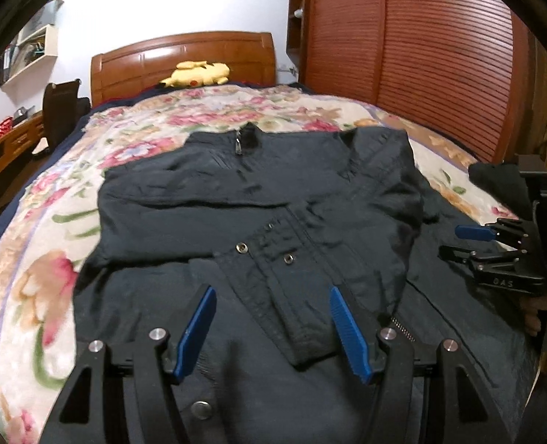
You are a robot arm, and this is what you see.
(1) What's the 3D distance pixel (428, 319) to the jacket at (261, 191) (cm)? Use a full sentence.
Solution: The actual distance between pixel (428, 319) and the jacket at (261, 191) is close to 24.7 cm.
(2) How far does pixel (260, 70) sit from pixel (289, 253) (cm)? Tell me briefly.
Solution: As the crow flies, pixel (289, 253) to pixel (260, 70) is 187.5 cm.
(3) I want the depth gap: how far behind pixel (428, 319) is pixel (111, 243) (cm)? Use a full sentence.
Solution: Pixel (111, 243) is farther from the camera than pixel (428, 319) by 5.7 cm.
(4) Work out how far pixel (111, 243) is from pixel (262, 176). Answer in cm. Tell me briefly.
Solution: The estimated distance from pixel (262, 176) to pixel (111, 243) is 24.0 cm.
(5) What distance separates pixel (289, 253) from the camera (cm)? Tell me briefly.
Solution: The scene depth at pixel (289, 253) is 18.0 cm.
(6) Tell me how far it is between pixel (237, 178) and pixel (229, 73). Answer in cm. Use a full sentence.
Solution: The vector from pixel (237, 178) to pixel (229, 73) has a length of 141.9 cm.
